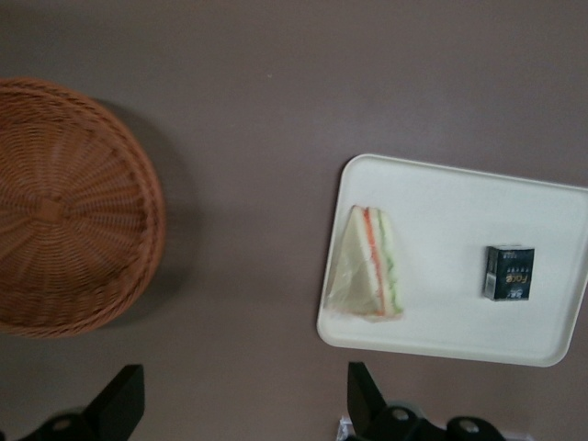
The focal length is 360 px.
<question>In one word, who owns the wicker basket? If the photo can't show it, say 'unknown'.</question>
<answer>Unknown</answer>
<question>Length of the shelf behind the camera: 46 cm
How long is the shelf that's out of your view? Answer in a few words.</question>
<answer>It is 46 cm long.</answer>
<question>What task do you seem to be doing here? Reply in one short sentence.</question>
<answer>I seem to be moving items between the white tray and the wicker basket.</answer>
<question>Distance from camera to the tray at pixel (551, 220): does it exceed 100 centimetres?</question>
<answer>no</answer>
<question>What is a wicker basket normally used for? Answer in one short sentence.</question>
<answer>It is normally used for holding or carrying things such as bread or fruit.</answer>
